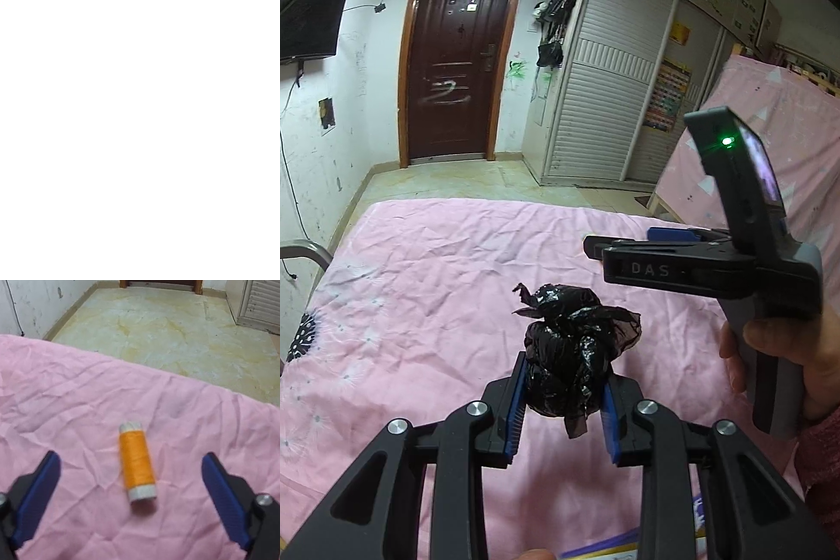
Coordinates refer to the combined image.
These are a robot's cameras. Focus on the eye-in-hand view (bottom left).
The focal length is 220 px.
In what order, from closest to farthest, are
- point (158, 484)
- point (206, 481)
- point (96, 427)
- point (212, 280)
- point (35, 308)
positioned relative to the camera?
point (206, 481) → point (158, 484) → point (96, 427) → point (35, 308) → point (212, 280)

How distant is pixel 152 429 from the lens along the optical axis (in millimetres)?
172

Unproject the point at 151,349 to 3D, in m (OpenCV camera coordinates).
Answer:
(0.084, -0.480, 1.450)

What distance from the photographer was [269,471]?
147 millimetres

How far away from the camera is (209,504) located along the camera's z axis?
137 millimetres

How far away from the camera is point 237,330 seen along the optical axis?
5.249ft

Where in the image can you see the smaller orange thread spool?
[138,462]

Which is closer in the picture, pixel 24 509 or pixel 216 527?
pixel 24 509

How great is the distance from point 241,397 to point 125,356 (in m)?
1.293

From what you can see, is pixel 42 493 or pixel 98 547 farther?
pixel 98 547

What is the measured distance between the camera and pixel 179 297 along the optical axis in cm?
195.7

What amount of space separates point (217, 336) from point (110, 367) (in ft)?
5.193

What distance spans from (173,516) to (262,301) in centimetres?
192.6

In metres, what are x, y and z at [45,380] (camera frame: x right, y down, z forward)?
(-0.094, -0.039, 0.204)

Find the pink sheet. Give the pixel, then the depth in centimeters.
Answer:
(91, 408), 18.4 centimeters

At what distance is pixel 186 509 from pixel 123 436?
2.64 inches

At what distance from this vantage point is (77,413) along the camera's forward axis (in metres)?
0.181

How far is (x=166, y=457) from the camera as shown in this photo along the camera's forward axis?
0.521ft

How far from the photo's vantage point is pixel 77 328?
5.364ft
